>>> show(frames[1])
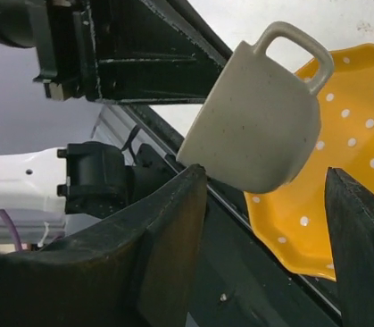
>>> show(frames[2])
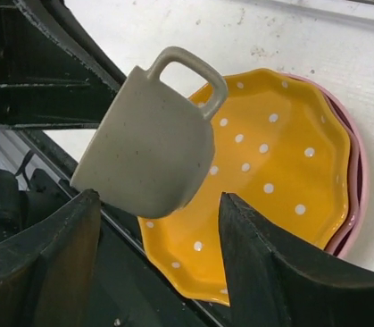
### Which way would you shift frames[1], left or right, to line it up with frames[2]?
left

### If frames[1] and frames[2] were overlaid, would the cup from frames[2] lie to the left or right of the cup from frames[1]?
left

